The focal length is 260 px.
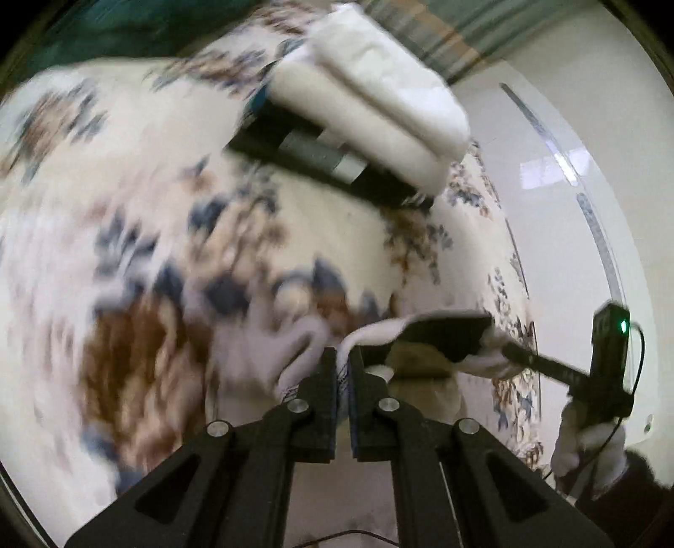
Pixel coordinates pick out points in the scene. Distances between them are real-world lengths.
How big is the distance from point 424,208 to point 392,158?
203mm

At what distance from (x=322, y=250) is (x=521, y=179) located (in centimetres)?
93.4

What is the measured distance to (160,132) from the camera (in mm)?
222

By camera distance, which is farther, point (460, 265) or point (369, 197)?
point (460, 265)

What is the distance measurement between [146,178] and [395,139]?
0.940 feet

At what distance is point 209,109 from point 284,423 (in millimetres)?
389

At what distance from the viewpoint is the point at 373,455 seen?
66mm

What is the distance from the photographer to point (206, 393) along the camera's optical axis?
0.190 m

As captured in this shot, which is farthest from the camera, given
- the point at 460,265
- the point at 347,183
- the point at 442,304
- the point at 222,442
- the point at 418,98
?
the point at 460,265

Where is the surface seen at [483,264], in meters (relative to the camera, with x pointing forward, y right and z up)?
(0.542, 0.340, 0.049)

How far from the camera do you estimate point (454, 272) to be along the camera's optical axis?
457 mm

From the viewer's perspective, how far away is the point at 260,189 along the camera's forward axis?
0.284 meters

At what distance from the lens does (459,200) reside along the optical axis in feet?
1.837

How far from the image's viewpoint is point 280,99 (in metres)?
0.212

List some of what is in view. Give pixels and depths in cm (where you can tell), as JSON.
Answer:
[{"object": "black panel", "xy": [442, 333]}, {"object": "floral blanket", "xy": [127, 211], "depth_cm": 18.6}]

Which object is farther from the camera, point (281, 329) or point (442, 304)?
point (442, 304)

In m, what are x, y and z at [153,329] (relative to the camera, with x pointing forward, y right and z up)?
(0.179, -0.162, -0.038)

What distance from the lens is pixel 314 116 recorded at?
233 mm
